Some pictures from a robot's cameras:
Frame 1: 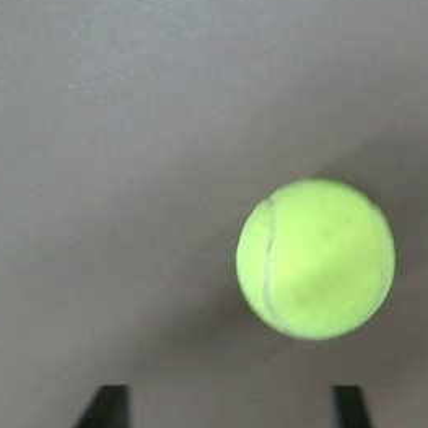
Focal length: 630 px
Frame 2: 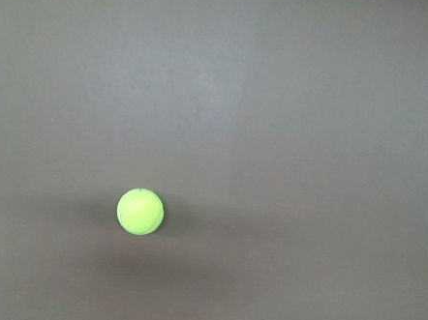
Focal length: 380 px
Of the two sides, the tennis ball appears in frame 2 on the left.
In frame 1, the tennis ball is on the right.
